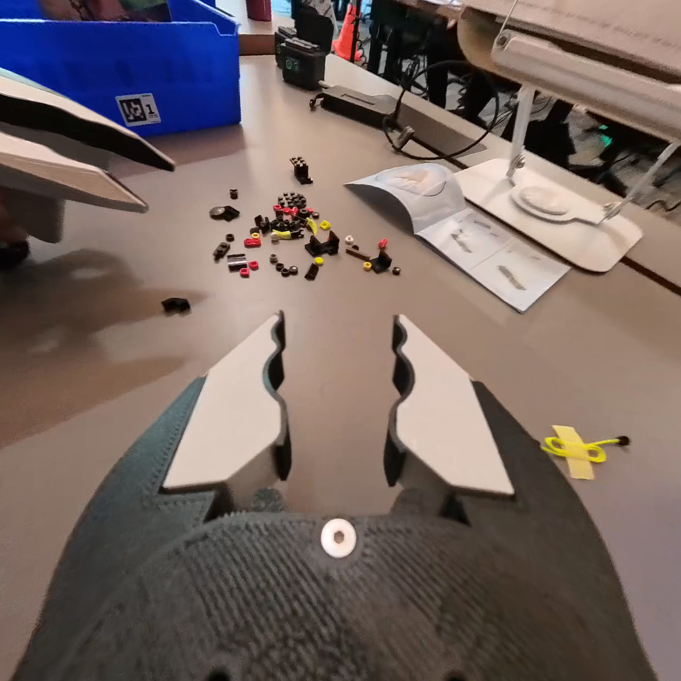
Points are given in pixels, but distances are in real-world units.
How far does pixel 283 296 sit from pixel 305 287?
0.022 meters

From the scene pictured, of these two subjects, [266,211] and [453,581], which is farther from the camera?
[266,211]

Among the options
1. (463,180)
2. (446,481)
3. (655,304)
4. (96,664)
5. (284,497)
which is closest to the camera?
(96,664)

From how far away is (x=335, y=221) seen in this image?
1.028 ft

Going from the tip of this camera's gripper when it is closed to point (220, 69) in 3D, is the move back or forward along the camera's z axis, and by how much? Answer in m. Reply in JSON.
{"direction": "forward", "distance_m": 0.205}

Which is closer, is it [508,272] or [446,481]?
[446,481]

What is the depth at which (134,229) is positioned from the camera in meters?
0.268

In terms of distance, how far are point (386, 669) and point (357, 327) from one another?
20.4 centimetres

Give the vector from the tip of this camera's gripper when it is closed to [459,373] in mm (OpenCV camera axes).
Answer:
(39, 25, -59)

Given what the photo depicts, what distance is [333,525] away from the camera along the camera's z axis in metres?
0.052

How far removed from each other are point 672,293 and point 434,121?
1.495ft

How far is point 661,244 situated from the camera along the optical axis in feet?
1.201

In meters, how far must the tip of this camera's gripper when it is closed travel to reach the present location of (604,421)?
0.216

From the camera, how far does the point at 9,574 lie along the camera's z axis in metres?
0.130

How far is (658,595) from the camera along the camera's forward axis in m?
0.153

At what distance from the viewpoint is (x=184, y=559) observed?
47 millimetres

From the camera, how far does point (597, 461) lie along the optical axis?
0.619 feet

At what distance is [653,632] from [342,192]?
0.417 meters

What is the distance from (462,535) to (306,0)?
373.1cm

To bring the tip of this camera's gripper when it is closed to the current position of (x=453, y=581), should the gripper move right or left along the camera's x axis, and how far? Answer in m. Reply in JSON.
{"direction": "right", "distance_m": 0.018}

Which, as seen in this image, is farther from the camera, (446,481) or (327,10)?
(327,10)

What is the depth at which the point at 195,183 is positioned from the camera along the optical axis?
12.68 inches

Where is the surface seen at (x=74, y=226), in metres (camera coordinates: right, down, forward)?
(-0.244, -0.105, 0.262)

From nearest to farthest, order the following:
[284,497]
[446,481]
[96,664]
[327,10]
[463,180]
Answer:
[96,664] → [446,481] → [284,497] → [463,180] → [327,10]

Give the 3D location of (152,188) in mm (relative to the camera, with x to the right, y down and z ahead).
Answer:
(-202, -163, 307)

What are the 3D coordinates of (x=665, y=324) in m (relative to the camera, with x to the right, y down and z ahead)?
(0.317, -0.015, 0.279)

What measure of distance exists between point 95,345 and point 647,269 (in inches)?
21.69
